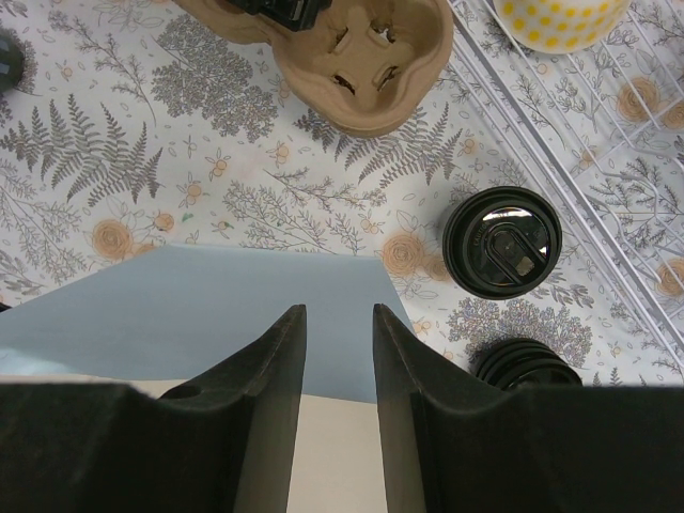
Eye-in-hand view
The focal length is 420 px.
Should someone behind the camera, looking the same way, grab the yellow dotted cup with their left or right hand to avoid reaching across their body?
right
Camera's-eye view: which sideways move, right or left, would carry the gripper clear of the yellow dotted cup?
left
If this photo were flipped vertically, which side would the dish rack at pixel column 631, row 264 be on, right or left?
right
